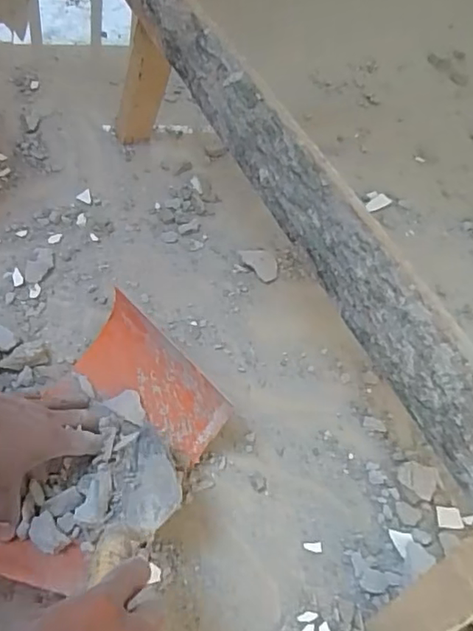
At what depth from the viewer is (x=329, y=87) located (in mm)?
1023

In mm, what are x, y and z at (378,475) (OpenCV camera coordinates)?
(141, 165, 643)

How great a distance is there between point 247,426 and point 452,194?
51.6cm

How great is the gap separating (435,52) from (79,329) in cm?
88.5

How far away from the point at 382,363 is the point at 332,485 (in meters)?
0.260

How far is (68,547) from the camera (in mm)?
508

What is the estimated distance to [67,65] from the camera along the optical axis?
0.939 meters

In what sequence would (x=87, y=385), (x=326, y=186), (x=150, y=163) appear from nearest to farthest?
(x=326, y=186) → (x=87, y=385) → (x=150, y=163)

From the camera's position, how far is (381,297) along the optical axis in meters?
0.410

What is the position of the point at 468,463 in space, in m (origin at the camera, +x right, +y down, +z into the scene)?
(0.134, 0.086, 0.375)

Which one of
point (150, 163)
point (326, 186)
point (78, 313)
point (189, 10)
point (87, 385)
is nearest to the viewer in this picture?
point (326, 186)

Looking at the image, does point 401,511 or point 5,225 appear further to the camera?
point 5,225

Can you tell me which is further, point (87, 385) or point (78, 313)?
point (78, 313)

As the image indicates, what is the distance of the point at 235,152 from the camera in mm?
502

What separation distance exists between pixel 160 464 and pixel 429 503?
0.970 ft

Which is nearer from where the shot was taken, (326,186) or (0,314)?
(326,186)

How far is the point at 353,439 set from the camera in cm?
66.3

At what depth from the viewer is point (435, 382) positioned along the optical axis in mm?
386

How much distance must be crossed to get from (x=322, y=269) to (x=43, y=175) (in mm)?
519

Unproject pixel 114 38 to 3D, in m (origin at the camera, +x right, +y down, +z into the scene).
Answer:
(-0.237, -0.536, 1.006)

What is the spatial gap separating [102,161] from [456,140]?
1.940ft

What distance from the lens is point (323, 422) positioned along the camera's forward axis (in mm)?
666

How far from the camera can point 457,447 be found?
0.380 meters
